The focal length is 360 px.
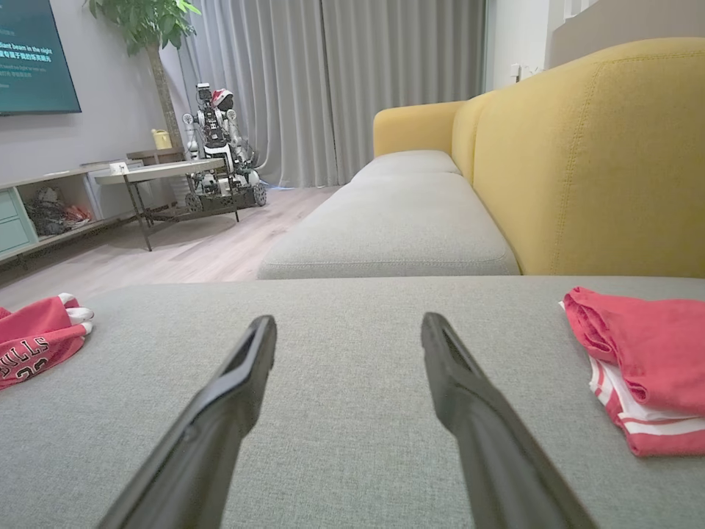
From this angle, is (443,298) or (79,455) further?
(443,298)

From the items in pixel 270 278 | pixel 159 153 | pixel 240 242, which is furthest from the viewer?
pixel 159 153

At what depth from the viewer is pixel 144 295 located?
58.2 centimetres

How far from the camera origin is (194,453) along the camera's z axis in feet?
0.21

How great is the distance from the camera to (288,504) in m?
0.22

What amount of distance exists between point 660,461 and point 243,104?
441.9 centimetres

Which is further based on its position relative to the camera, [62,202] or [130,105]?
[130,105]

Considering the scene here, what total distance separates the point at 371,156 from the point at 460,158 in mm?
2035

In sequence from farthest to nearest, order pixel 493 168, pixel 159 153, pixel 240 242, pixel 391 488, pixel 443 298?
pixel 159 153, pixel 240 242, pixel 493 168, pixel 443 298, pixel 391 488

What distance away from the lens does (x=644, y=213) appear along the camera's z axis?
57.5 cm

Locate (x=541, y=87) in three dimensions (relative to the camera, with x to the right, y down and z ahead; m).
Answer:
(0.376, -0.350, 0.750)

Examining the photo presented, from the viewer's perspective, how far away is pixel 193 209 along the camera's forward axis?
10.148 feet

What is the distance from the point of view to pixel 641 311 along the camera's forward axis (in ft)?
1.08

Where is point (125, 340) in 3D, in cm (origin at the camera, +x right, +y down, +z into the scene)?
(-27.8, 9.3, 42.8)

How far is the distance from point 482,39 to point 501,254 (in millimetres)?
3450

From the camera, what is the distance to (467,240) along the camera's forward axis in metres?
0.77

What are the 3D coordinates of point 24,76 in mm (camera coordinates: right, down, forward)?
(-2085, -1204, 2254)

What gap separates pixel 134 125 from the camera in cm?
321.2

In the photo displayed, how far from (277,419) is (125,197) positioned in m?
2.95

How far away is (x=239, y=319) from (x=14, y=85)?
2.87 metres

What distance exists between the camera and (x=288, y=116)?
155.31 inches

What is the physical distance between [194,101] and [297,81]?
3.756 ft

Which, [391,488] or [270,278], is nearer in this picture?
[391,488]
